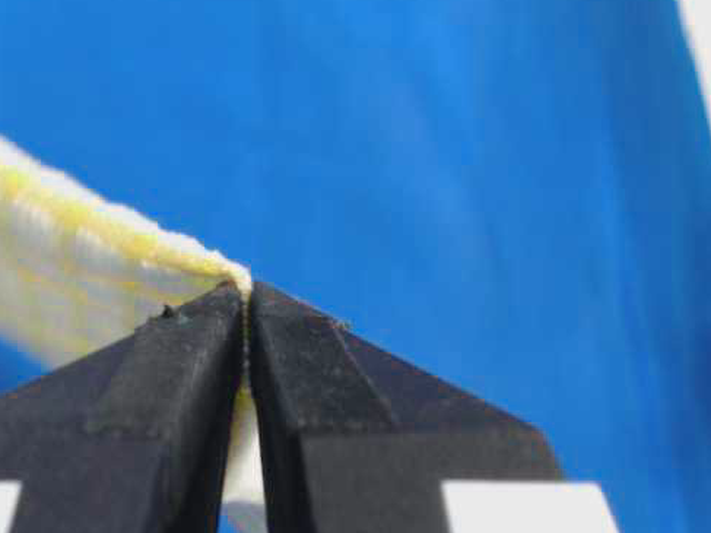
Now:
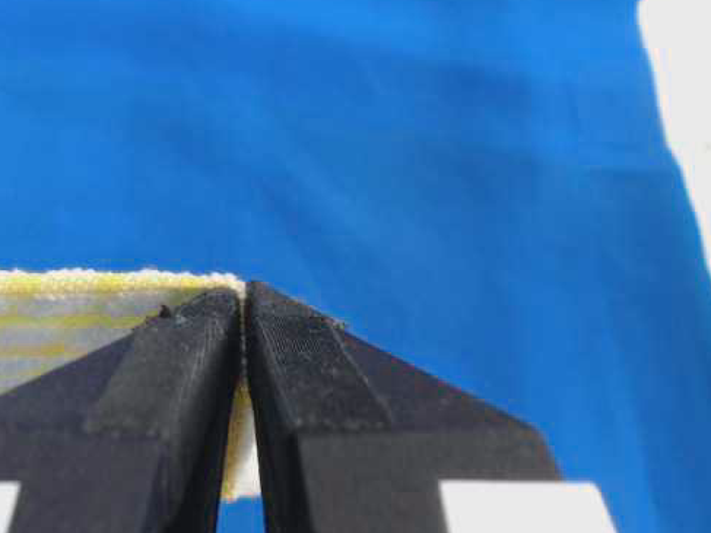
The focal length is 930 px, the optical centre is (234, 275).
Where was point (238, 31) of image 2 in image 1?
out of view
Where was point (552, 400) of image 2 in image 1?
[557, 68]
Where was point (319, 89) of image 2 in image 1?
out of view
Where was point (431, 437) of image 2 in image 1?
on the gripper
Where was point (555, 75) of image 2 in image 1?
out of view
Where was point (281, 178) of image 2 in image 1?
out of view
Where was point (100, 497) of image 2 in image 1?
on the gripper
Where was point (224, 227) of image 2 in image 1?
out of view
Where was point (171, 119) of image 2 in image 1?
out of view
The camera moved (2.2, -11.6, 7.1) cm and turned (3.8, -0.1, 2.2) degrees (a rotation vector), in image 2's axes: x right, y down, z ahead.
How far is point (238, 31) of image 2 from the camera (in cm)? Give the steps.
Match in image 1: out of view, so can't triangulate
Estimated depth ~ 38.8 cm
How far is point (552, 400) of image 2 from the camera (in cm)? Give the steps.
Match in image 1: (557, 68)
Lens distortion: small
Without the rotation = (557, 68) rotated by (-3.8, 0.1, -2.2) degrees = (548, 120)
Disparity in y = 120 - 400 = -280 px
Pixels from centre = 120 - 275 = -155 px
Depth = (focal length * move down - pixels from centre * move ahead) / disparity = (930 * (-11.6) - (-155) * 7.1) / (-280) = (-10788 - (-1100.5)) / (-280) = -9687.5 / (-280) = 34.6 cm
